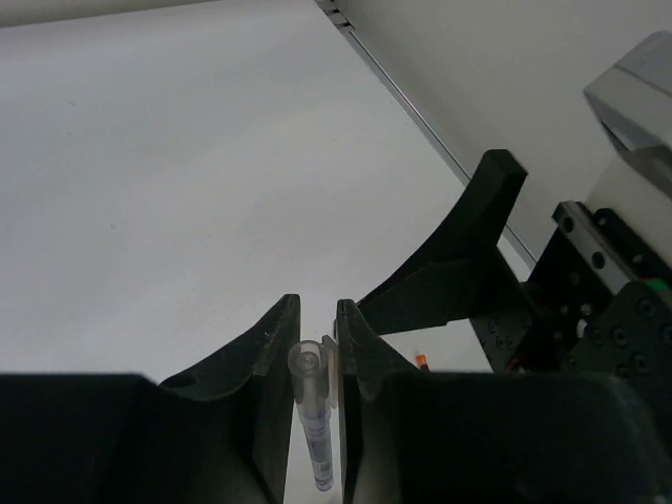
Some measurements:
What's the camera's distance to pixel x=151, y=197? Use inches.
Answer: roughly 15.0in
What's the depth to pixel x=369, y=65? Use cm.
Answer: roughly 67.9cm
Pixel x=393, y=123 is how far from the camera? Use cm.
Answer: roughly 62.6cm
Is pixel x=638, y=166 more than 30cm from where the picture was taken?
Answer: no
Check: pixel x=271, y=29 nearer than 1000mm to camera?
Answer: yes
